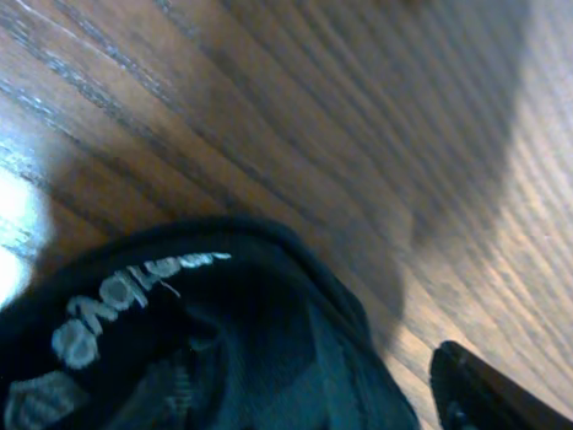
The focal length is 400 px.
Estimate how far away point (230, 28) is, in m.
0.082
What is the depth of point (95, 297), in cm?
8.1
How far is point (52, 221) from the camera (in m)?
0.080
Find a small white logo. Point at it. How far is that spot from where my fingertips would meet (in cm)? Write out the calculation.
Where the fingertips would meet: at (308, 363), depth ≈ 9.5 cm
Small white logo: at (76, 336), depth ≈ 8.2 cm
Ahead = object depth − fingertip depth = 8.2 − 9.5 = -1.3 cm
Right of the fingertips ≈ -4.8 cm
Down from the fingertips ≈ -1.0 cm
Distance = √(ahead² + right² + down²) = √((-1.3)² + (-4.8)² + (-1.0)²) = 5.1 cm
